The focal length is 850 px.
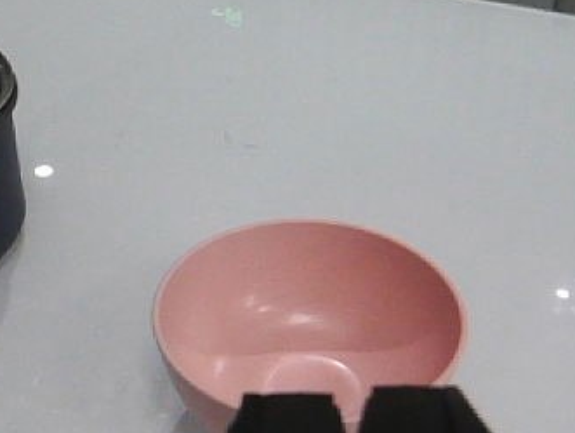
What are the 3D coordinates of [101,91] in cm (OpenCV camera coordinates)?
(-14.1, -9.5, 65.9)

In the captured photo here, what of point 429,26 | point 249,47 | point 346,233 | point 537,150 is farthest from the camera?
point 429,26

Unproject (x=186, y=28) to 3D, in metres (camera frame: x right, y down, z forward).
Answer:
(-0.089, -0.167, 0.770)

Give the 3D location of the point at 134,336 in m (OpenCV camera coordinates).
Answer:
(-0.076, 0.060, 0.431)

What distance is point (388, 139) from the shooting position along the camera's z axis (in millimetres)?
617

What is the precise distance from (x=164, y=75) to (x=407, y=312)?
0.36 m

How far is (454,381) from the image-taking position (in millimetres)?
411

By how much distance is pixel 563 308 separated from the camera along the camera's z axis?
0.46 metres

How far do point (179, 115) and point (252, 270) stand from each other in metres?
0.25

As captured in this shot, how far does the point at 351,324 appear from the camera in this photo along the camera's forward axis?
41.5 centimetres

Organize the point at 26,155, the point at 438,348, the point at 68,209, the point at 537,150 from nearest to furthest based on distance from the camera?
the point at 438,348 → the point at 68,209 → the point at 26,155 → the point at 537,150

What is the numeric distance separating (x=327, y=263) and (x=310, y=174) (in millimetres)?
160

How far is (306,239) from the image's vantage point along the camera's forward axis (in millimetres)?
417

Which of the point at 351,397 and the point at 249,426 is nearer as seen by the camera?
the point at 249,426

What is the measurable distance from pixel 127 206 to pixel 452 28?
410 mm

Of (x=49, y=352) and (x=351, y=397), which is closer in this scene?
(x=351, y=397)

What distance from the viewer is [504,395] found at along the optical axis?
405mm

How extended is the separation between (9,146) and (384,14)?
0.47 m

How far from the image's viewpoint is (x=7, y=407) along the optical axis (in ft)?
1.28

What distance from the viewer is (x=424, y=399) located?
0.10 metres

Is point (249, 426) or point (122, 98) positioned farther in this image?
point (122, 98)

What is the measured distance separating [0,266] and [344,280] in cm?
19.1

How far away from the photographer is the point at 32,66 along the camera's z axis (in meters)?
0.69
